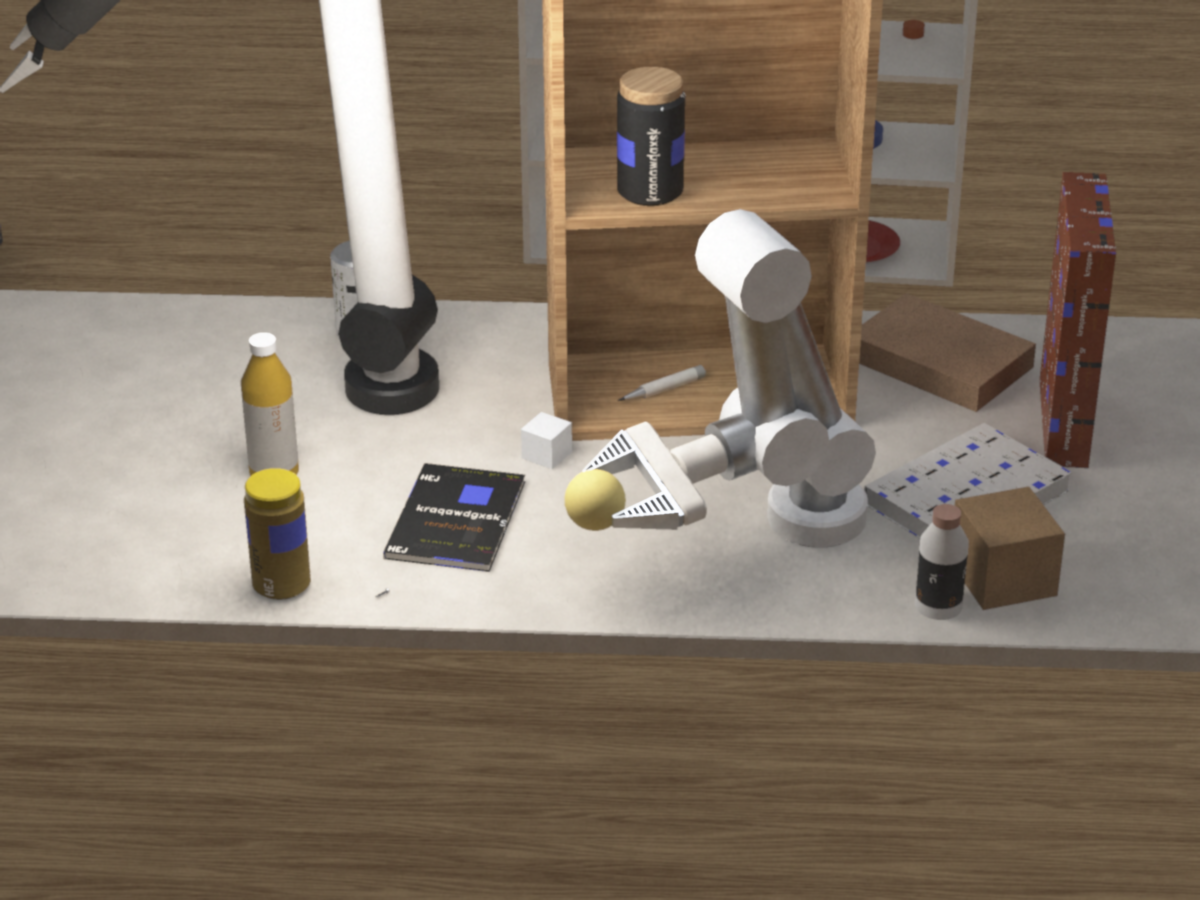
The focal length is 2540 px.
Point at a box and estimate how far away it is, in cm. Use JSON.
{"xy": [1076, 318], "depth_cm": 290.5}
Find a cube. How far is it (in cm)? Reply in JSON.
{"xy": [546, 440], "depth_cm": 300.0}
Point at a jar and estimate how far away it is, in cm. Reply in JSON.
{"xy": [650, 136], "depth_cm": 286.7}
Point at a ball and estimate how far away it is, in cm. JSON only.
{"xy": [594, 499], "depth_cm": 272.2}
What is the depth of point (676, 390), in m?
3.139
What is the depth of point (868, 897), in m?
3.550
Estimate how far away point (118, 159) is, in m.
5.377
